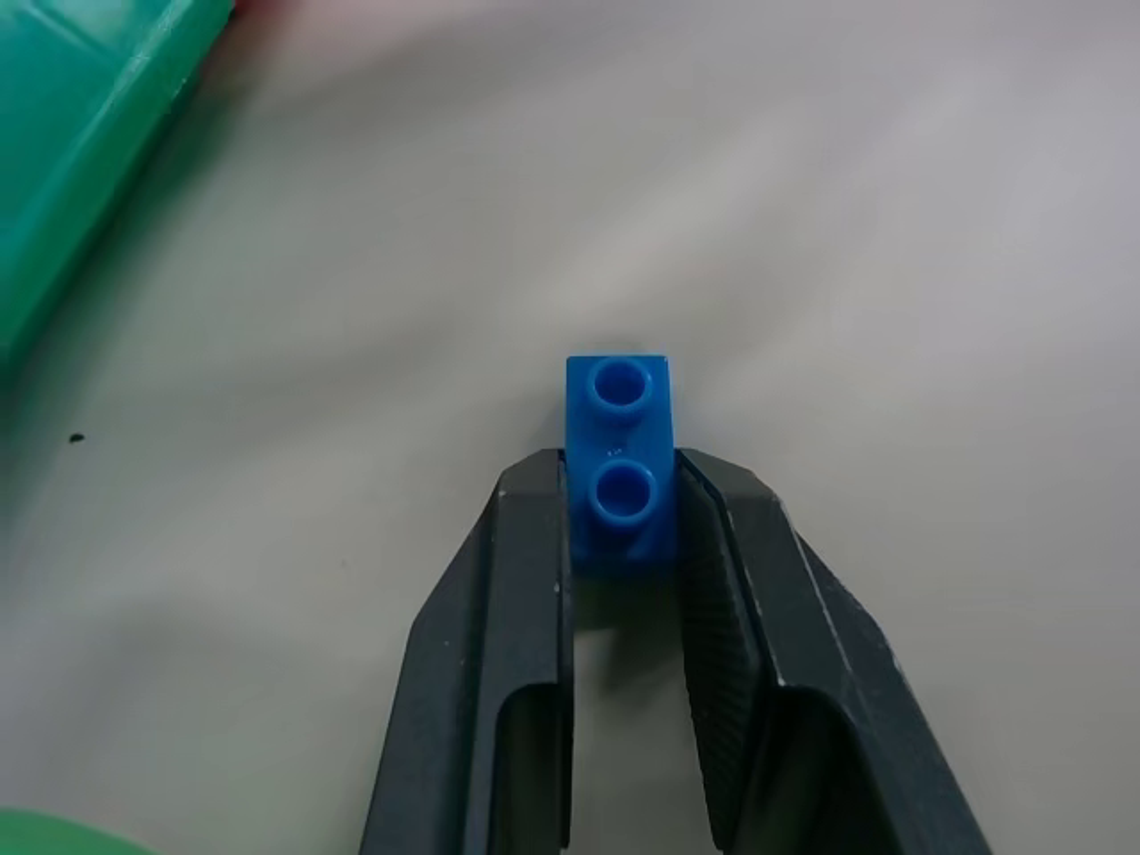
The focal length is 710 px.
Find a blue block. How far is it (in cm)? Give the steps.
Position in the image: (618, 410)
Edges: (616, 355), (623, 574)
Span in pixels = √((623 − 616)² + (574 − 355)²) = 219 px
Actual span ≈ 3.0 cm
Distance = focal length × actual span / span in pixels = 710 × 3.0 / 219 = 9.7 cm
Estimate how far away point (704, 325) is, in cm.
12.8
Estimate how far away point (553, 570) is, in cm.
6.8
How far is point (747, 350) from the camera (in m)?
0.125
